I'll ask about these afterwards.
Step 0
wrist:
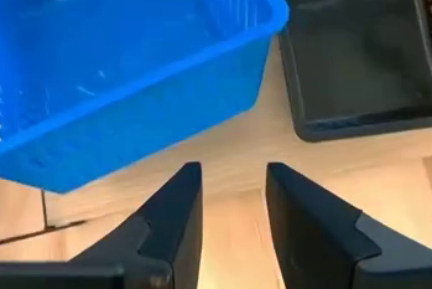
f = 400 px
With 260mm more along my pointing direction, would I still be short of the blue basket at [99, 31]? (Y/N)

N.

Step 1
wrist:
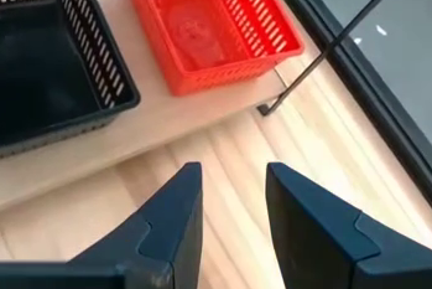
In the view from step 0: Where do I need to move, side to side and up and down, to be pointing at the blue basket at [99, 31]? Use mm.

Left: 74mm, up: 12mm.

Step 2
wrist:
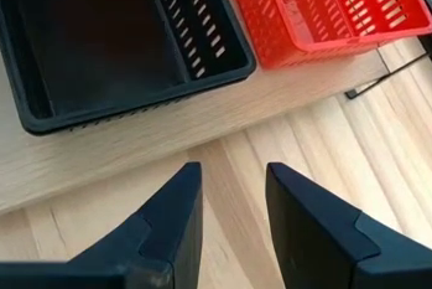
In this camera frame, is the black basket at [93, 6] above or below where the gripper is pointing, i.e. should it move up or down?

Up.

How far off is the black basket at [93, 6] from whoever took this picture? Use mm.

254mm.

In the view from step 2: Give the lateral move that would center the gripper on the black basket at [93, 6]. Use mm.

Left: 79mm.

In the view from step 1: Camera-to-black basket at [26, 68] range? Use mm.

313mm.

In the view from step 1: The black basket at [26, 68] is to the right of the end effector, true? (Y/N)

N.

